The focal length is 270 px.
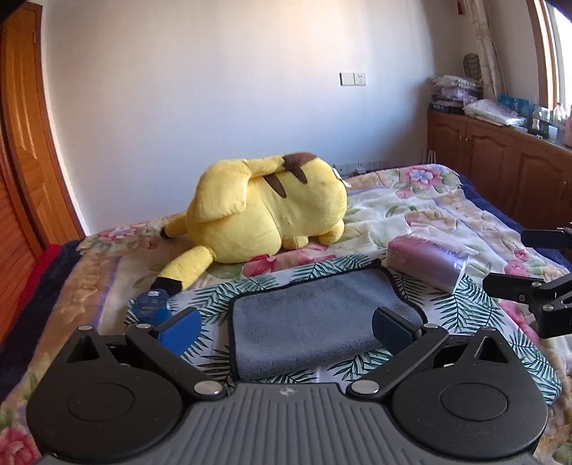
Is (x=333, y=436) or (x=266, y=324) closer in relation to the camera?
(x=333, y=436)

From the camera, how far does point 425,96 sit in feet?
4.70

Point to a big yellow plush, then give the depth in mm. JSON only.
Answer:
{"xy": [268, 215], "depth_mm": 572}

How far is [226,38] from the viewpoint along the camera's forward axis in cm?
108.8

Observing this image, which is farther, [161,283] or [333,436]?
[161,283]

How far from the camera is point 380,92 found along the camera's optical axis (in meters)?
1.40

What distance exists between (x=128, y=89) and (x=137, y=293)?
1.27 m

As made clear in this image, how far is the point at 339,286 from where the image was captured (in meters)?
0.46

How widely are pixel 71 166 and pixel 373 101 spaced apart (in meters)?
1.95

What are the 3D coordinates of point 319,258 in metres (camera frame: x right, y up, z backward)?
(0.068, -0.023, -0.573)

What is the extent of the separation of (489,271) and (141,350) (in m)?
0.64

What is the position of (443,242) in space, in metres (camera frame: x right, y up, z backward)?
(0.290, 0.010, -0.438)

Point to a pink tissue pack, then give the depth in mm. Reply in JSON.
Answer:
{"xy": [427, 261], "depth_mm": 426}

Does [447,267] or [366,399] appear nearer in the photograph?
[366,399]

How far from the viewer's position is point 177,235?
686 mm

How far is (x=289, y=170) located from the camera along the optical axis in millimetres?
579

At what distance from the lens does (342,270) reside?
1.670 feet

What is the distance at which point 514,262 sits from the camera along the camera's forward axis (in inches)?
18.60

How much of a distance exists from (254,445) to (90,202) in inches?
73.73
